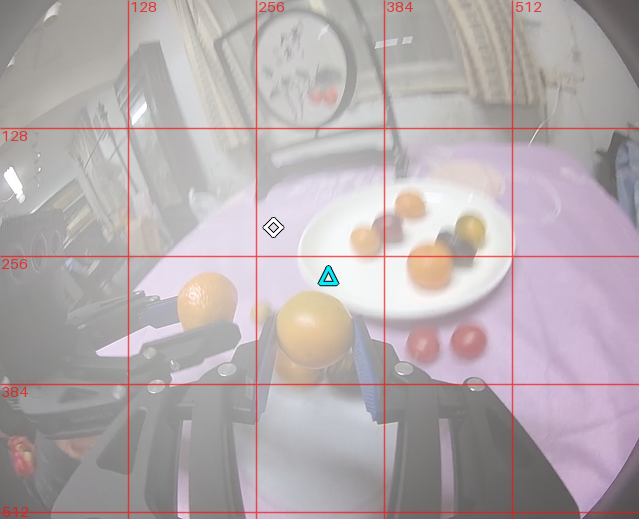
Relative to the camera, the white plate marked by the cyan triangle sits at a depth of 10.9in.
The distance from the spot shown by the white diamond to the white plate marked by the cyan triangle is 7.8in.
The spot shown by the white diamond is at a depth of 17.1in.
